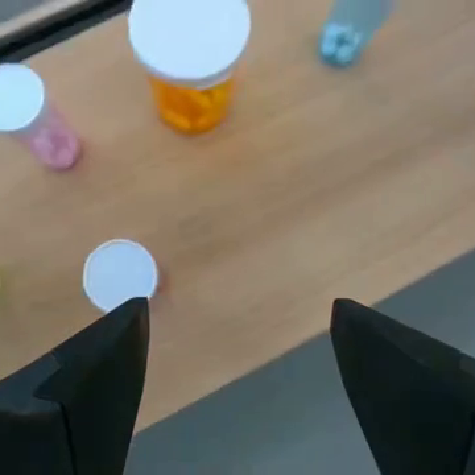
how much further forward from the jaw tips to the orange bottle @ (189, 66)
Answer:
around 70 mm
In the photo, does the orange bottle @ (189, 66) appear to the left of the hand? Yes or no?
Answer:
yes
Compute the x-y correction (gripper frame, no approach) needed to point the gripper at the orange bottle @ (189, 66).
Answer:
15 mm to the left; 62 mm up
